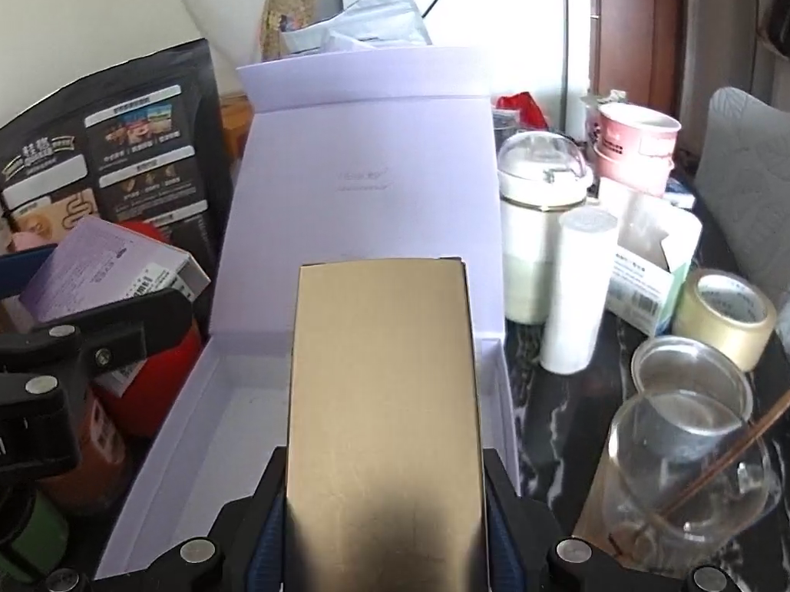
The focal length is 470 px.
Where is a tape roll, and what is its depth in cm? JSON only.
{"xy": [726, 328], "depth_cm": 33.1}
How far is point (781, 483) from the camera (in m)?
0.25
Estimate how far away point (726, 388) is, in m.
0.29
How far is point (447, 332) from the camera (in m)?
0.11
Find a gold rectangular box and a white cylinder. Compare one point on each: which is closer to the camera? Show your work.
Gold rectangular box: at (385, 505), depth ≈ 9.8 cm
White cylinder: at (586, 231), depth ≈ 29.8 cm
Compare the depths: 9.8 < 29.8
Closer: gold rectangular box
